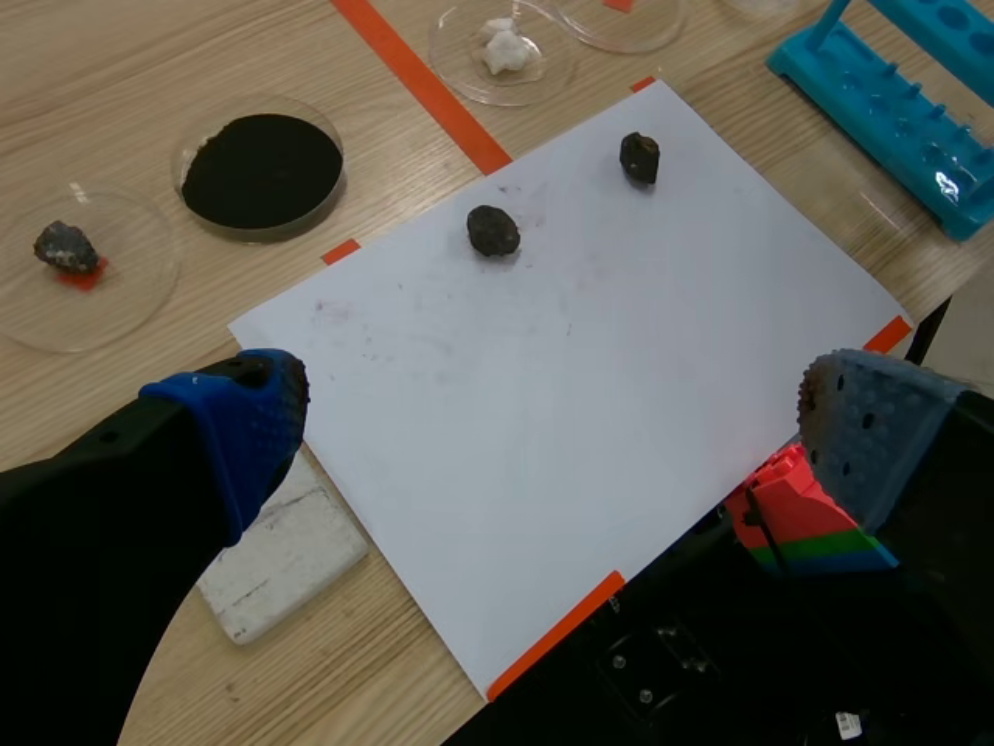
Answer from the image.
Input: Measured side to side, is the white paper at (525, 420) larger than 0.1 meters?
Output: Yep.
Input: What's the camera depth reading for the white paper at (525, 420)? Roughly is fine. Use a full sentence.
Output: The camera's distance to the white paper at (525, 420) comes out to 0.29 meters.
